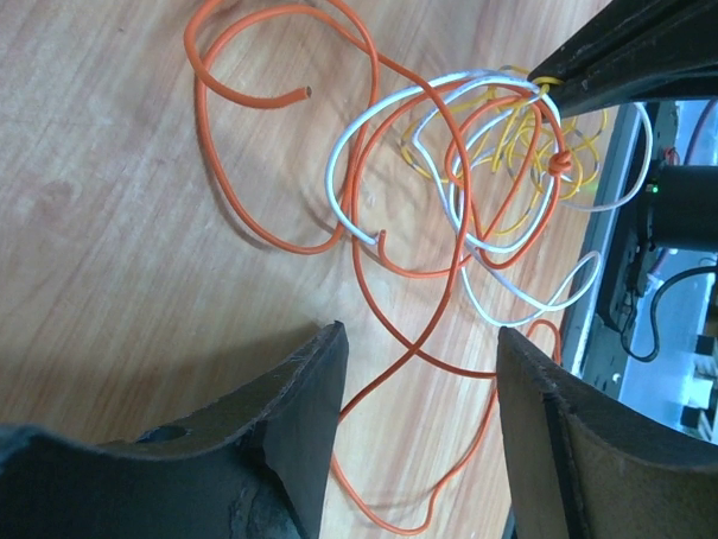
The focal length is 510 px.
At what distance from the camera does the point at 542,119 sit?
15.8cm

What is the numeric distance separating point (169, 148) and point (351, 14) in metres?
0.061

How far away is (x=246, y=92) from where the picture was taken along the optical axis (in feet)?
0.405

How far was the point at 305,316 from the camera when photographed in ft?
0.480

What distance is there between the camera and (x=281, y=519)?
0.083 m

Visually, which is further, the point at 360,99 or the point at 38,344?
the point at 360,99

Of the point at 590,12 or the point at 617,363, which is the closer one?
the point at 590,12

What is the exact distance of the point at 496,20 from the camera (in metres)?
0.199

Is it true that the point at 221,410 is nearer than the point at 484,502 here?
Yes

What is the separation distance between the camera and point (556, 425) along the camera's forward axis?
0.081 m

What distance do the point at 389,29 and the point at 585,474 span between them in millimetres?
136

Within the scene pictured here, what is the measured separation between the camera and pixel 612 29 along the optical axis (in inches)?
5.04

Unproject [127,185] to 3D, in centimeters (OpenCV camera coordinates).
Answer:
(-4.5, -1.6, 10.7)

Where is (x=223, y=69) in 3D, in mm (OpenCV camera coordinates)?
(-30, -45, 119)

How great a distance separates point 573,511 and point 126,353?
0.297 ft

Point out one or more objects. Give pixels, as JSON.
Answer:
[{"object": "orange cable", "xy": [451, 283]}, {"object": "white cable", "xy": [379, 107]}]

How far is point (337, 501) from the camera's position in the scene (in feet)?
0.547

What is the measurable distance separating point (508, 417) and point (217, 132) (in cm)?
9.5
